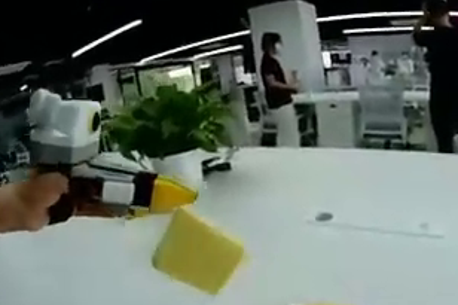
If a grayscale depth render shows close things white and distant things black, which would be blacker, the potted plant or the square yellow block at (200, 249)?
the potted plant
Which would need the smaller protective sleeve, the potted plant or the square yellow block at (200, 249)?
the square yellow block
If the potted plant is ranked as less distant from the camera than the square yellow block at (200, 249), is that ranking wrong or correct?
wrong
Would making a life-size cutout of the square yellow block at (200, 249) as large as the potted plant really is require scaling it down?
no
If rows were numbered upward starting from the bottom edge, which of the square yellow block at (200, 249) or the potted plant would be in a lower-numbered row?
the square yellow block
